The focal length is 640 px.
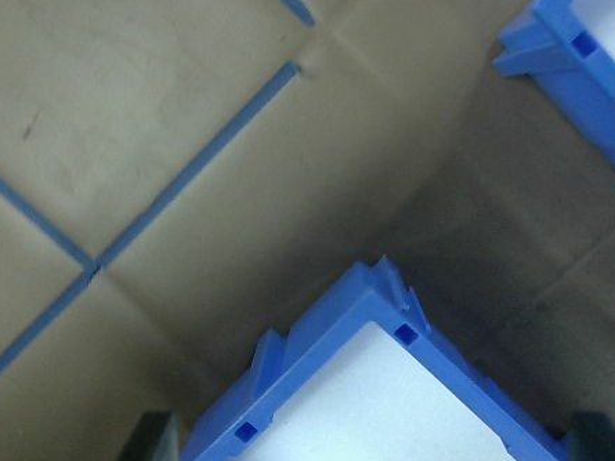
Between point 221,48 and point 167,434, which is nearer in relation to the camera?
point 167,434

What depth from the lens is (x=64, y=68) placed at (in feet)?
1.448

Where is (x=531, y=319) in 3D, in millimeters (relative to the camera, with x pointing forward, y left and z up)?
(457, -159, -64)

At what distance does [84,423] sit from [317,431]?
0.597ft

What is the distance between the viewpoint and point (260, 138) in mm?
443

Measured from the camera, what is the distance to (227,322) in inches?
18.49

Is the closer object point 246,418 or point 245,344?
point 246,418

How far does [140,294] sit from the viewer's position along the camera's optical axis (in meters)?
0.469

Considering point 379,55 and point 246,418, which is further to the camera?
point 379,55

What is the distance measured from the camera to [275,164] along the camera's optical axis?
446 mm

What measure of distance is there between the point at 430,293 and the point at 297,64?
186 millimetres

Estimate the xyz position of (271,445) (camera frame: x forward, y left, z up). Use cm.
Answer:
(45.6, 2.6, -15.3)

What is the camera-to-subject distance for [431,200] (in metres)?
0.445

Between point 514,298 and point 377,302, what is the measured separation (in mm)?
183

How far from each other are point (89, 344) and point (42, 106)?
0.176 meters

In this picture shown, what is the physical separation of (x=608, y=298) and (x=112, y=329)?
358 millimetres

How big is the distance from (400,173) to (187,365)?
21.1 cm

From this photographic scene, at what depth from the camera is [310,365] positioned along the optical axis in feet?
1.041

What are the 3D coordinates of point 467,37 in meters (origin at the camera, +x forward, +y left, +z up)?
(0.424, -0.107, 0.128)

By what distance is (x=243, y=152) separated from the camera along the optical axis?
1.461 ft

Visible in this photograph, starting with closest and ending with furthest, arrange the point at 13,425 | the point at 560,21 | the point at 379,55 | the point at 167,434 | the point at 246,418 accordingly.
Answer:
the point at 167,434, the point at 560,21, the point at 246,418, the point at 379,55, the point at 13,425

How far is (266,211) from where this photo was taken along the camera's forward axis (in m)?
0.452

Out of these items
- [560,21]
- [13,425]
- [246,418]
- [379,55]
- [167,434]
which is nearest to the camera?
[167,434]
